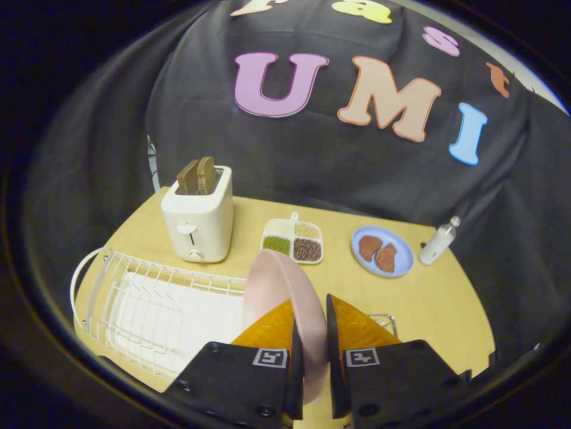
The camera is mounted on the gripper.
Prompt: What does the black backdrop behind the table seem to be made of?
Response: Fabric

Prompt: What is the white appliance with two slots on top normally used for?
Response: It is used for toasting slices of bread.

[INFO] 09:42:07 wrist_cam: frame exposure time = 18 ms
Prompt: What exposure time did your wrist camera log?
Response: 18 ms

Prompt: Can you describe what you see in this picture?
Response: My gripper is holding a pale pink dish above a light wooden table with a white rack, a toaster, a divided tray and a blue plate of brown pieces, in front of a black backdrop with colourful letters.

Prompt: How far from the camera would you say the tabletop near (x=439, y=298) is? Reply in plain English.
Response: The camera is separated from the tabletop near (x=439, y=298) by 36.2 cm.

